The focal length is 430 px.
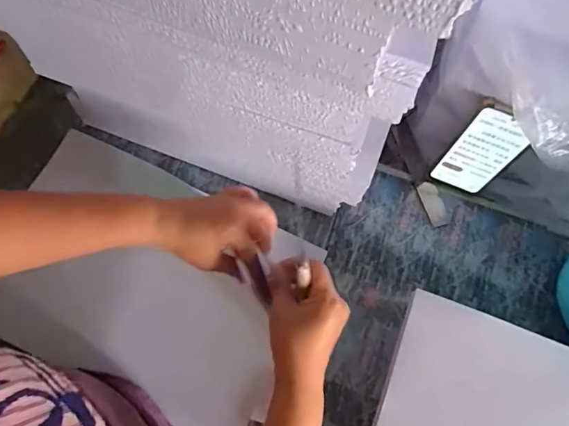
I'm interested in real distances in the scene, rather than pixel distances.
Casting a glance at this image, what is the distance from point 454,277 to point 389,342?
0.131 meters

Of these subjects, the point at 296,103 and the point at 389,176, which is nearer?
the point at 296,103

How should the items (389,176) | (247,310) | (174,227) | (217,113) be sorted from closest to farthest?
1. (174,227)
2. (217,113)
3. (247,310)
4. (389,176)

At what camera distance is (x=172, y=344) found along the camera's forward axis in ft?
1.674

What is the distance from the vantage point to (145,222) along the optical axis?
412mm

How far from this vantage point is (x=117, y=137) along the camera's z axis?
639 millimetres

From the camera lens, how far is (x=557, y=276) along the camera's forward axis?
0.593 m

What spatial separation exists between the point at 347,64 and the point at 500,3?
225 millimetres

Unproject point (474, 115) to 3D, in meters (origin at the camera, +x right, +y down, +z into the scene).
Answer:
(0.222, -0.115, 0.516)

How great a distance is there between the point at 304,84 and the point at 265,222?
0.503 feet

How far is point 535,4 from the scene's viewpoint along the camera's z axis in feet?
1.332

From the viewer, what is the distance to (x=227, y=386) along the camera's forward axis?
50.1 centimetres

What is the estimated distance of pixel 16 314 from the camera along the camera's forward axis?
1.527ft

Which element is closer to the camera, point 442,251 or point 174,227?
point 174,227

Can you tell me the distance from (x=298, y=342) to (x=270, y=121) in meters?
0.218

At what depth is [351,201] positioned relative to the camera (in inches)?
21.56

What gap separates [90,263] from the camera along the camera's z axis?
0.499 metres

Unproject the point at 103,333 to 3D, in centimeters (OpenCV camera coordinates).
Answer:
(-21.0, 13.9, 49.7)

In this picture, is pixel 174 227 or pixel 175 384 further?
pixel 175 384

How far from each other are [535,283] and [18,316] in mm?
653

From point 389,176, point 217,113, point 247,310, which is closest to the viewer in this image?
point 217,113

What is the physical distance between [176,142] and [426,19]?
0.413m

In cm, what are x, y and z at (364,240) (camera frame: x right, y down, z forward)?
(11.4, 3.9, 61.8)
